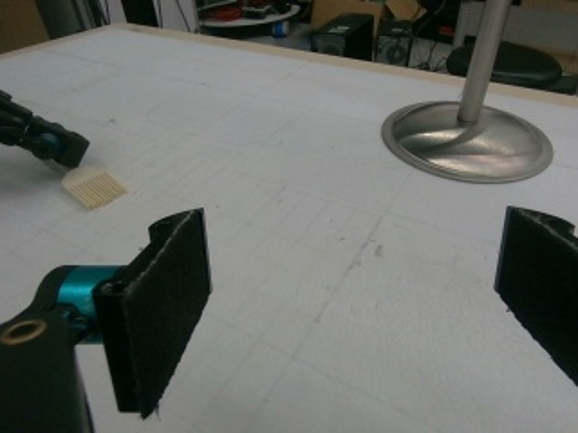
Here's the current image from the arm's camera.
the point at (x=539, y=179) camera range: 29.2 cm.
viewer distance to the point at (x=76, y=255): 25.4 cm.
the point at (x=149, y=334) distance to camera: 7.3 cm.
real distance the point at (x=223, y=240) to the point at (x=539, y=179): 24.3 cm.
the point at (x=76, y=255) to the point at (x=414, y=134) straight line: 27.6 cm.
